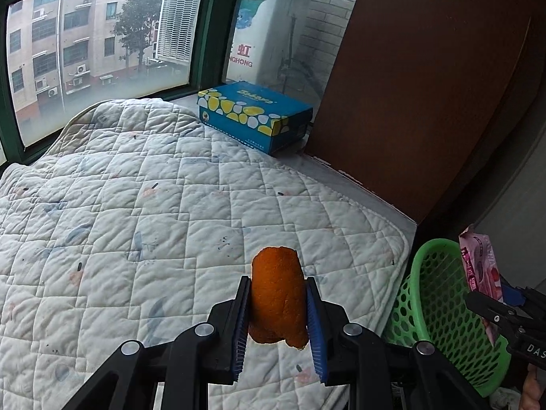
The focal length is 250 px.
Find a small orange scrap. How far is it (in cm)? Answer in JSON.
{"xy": [279, 292], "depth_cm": 10.2}
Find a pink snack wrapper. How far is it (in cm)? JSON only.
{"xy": [478, 258], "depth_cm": 16.9}
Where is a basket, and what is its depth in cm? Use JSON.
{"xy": [430, 310], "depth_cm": 43.1}
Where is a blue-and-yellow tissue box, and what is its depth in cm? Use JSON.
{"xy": [263, 119], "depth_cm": 43.4}
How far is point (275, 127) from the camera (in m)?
0.437
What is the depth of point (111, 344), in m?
0.198
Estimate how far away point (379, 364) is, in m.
0.060
